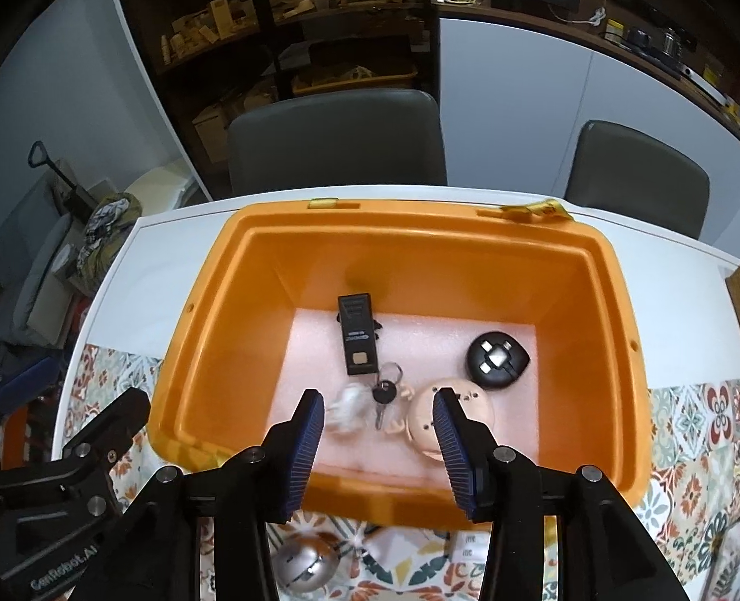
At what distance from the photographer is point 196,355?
174 mm

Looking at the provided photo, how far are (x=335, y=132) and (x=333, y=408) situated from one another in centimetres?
41.6

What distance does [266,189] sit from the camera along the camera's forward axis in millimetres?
511

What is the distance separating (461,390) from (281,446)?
177 mm

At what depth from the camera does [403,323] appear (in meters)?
0.301

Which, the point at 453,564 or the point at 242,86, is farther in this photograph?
the point at 242,86

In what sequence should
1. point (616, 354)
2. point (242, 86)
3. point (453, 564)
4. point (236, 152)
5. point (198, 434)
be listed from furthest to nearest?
point (242, 86)
point (236, 152)
point (453, 564)
point (198, 434)
point (616, 354)

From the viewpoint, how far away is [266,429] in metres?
0.259

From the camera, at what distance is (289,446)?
8.4 centimetres

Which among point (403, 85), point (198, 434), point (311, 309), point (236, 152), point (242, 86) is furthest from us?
point (242, 86)

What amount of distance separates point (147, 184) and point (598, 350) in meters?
1.686

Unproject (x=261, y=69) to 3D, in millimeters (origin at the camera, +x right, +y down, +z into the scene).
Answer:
(-473, -1016, 985)

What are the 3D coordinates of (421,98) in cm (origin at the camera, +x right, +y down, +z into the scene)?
(7.7, -31.5, 39.3)

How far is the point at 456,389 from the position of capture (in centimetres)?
22.8

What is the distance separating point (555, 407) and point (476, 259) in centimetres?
14.0

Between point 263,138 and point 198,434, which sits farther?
point 263,138

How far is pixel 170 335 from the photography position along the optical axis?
13.59 inches

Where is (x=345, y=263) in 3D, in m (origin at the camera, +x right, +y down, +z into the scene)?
(-0.020, -0.030, 0.246)

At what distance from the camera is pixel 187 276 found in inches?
15.65

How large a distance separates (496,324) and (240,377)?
0.242 m

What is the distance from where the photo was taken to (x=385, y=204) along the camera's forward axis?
0.204 metres

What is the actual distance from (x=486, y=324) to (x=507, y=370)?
0.201 ft

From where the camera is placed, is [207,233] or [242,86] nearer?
[207,233]
